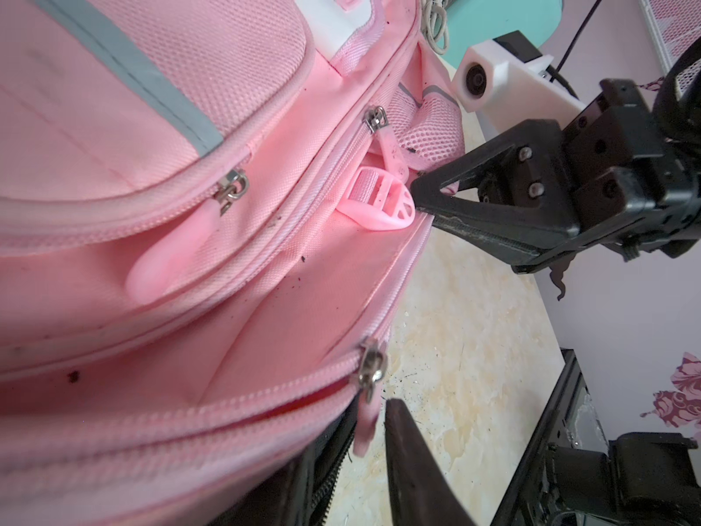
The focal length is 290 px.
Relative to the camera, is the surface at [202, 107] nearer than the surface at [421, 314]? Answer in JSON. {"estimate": true}
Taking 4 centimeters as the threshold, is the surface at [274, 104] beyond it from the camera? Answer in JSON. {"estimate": true}
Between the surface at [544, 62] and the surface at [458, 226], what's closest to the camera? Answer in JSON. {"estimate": "surface at [458, 226]"}
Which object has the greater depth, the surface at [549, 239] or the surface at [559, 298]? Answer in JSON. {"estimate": "surface at [559, 298]"}
